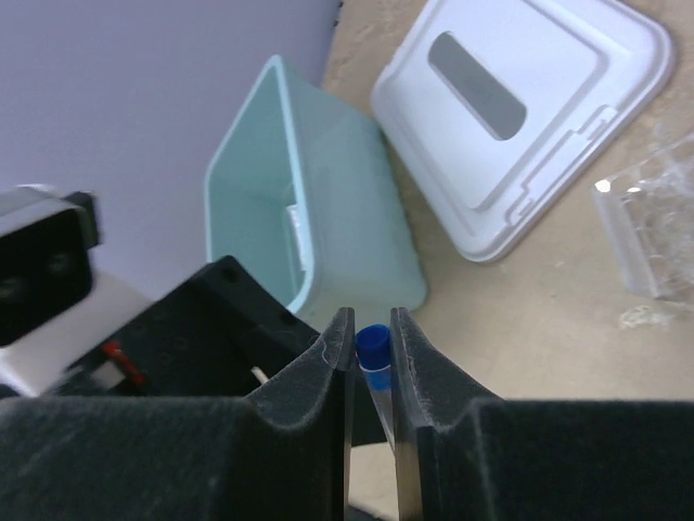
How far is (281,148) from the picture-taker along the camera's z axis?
0.586 m

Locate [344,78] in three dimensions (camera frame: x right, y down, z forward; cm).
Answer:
(-0.3, -25.4, 66.4)

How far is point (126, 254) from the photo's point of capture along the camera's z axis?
0.696m

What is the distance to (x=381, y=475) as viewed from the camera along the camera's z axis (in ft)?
1.524

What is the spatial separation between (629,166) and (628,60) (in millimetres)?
73

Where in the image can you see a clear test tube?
[374, 359]

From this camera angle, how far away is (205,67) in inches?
27.37

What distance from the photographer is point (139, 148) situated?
0.674m

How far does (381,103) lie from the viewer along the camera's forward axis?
544 mm

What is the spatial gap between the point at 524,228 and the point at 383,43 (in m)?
0.351

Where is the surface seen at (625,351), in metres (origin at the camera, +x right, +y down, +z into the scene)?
(0.181, 0.059, 0.292)

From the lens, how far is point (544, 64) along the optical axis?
362mm

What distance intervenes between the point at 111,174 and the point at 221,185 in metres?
0.172

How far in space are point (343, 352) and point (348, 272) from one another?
269 millimetres

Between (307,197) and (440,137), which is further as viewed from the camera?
(440,137)

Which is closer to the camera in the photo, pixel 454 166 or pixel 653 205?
pixel 653 205

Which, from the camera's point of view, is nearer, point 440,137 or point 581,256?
point 581,256

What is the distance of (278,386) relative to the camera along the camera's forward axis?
0.085 m
